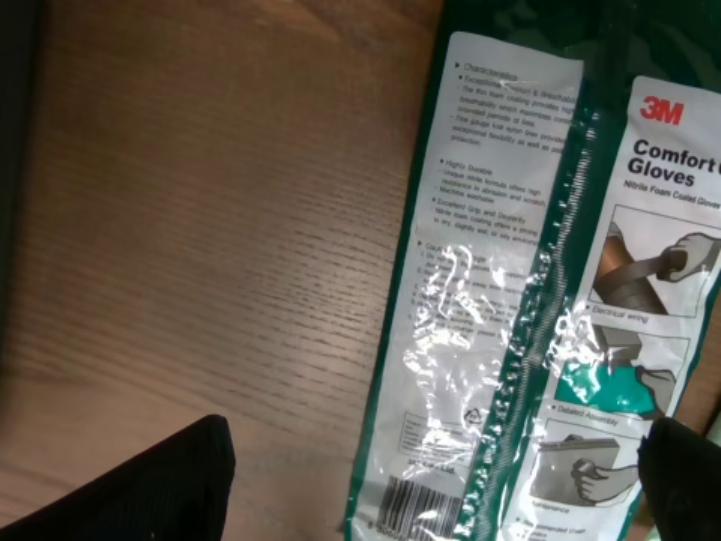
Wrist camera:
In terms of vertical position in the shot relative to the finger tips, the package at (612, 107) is further up.
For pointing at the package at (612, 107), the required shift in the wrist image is up.
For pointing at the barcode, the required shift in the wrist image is down.
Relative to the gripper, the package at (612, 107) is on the right.
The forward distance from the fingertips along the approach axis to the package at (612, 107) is 12 cm.
